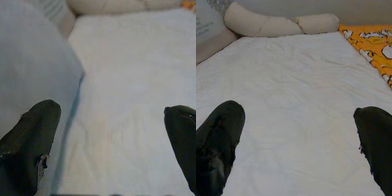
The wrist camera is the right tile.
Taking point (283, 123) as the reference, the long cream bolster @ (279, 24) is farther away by 66 centimetres.
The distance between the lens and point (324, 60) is 69 centimetres.
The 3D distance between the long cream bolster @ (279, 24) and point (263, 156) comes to 95 centimetres.
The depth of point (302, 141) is 34 centimetres.
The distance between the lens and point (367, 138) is 9 centimetres.
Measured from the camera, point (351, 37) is 89 centimetres away.
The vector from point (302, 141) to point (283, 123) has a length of 7 centimetres.
